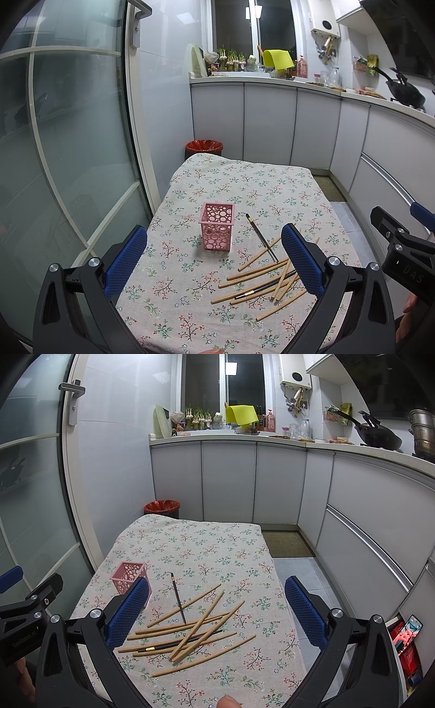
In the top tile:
Question: Does the pink perforated holder at (216,226) measure wider than 100 mm across? Answer yes or no.
Answer: No.

Question: Camera-to-pink perforated holder at (216,226) range? Reply in plain English.
Answer: The pink perforated holder at (216,226) sits about 354 mm away.

Question: Looking at this photo, what's the depth of the floral tablecloth at (245,185)? Reply in plain English.
Answer: Close to 648 mm.

